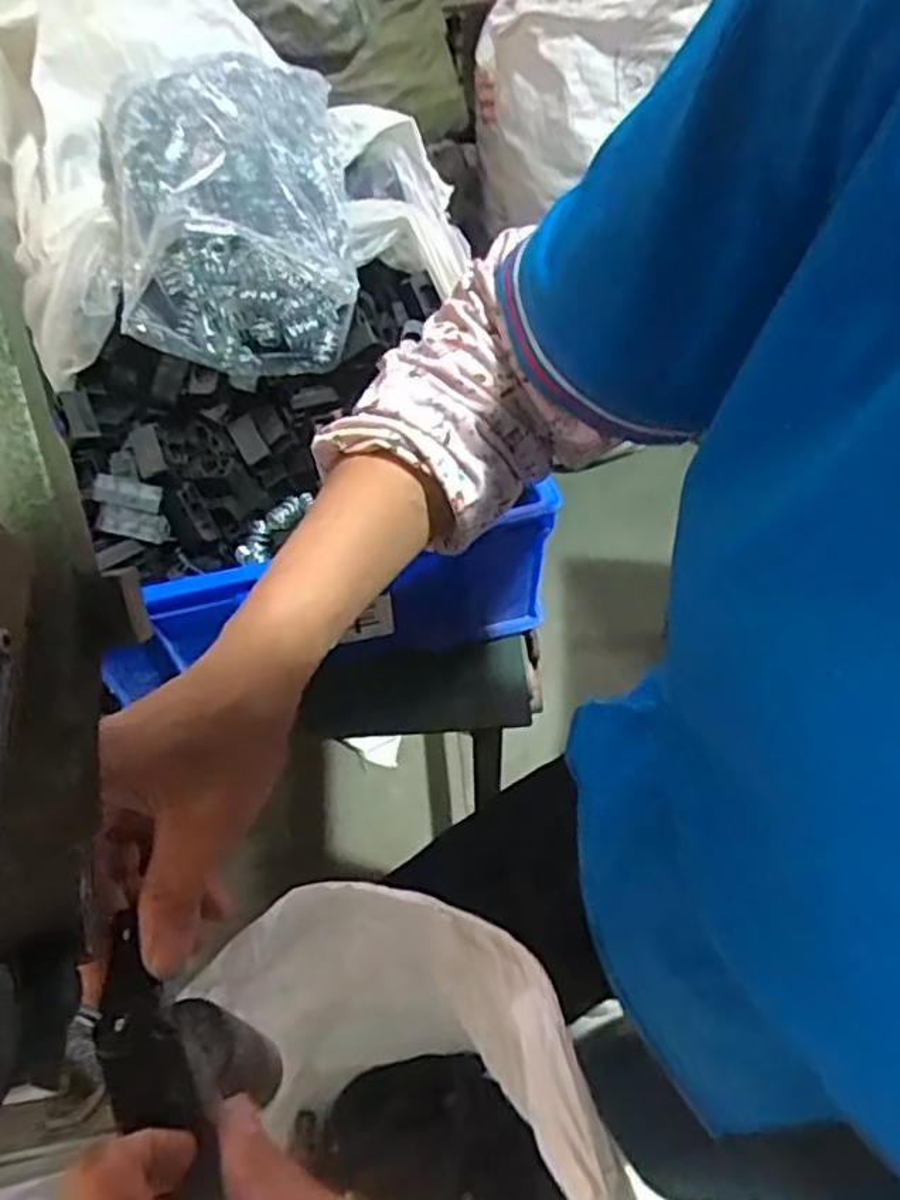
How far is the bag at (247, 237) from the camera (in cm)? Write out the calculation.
Edges: (238, 52), (240, 382)
Real size ≈ 23.6 cm
Apparent size = √((240 - 238)² + (382 - 52)²) = 330 px
Focal length ≈ 810 px
Distance from the camera = focal length · real size / apparent size = 810 · 23.6 / 330 = 57.9 cm
